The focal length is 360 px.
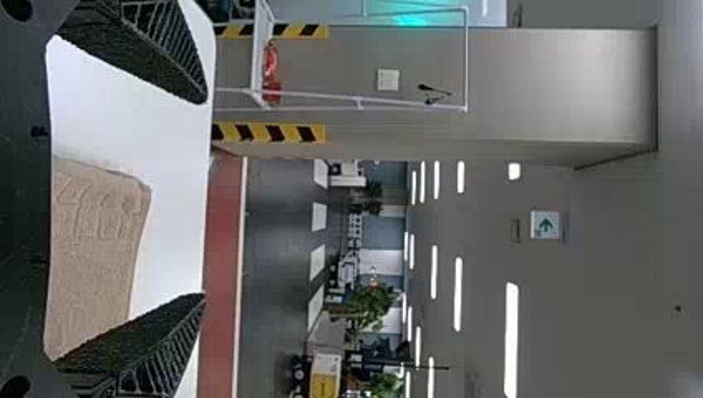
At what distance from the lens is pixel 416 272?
30.608ft

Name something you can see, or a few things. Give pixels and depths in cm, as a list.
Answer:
- towel [95, 249]: 36.7 cm

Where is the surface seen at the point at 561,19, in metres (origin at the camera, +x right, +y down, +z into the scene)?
(1.820, -1.551, 3.088)

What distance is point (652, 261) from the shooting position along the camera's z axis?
6.653 feet

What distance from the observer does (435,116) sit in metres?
2.080

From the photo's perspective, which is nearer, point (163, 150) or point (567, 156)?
point (163, 150)

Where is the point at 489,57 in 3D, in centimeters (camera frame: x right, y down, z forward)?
(80.7, -82.0, 208.6)

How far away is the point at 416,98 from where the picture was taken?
2108 millimetres

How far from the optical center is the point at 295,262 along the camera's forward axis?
5464mm

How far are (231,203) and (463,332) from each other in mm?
4731

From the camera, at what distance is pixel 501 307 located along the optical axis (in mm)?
4288

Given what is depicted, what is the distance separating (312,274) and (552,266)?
4.692m

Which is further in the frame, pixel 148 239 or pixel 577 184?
pixel 577 184

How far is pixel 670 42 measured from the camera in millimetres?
1937

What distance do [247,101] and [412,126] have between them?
3.198 feet

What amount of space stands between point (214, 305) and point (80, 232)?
8.293 feet

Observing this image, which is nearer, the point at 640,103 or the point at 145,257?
the point at 145,257

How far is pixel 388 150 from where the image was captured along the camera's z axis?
2.424 metres
